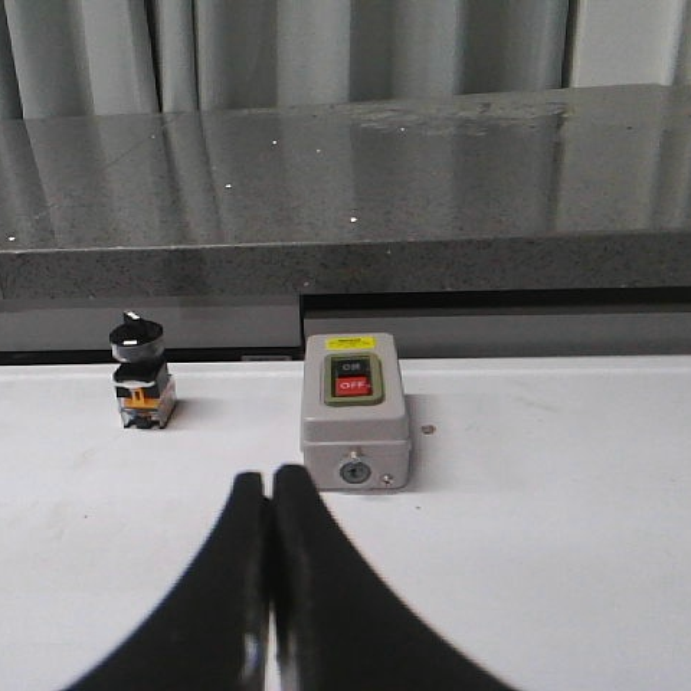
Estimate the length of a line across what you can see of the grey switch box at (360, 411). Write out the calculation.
Real size ≈ 5.6 cm
Endpoints: (301, 411), (406, 411)
Apparent size = 406 − 301 = 105 px
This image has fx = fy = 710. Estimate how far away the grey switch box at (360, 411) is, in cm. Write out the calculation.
Depth = focal length × real size / apparent size = 710 × 5.6 / 105 = 37.9 cm
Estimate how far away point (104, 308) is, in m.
0.539
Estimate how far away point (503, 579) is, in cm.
33.0
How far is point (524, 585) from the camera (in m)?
0.327
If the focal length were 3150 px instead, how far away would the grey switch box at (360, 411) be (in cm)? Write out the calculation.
Depth = focal length × real size / apparent size = 3150 × 5.6 / 105 = 168.0 cm
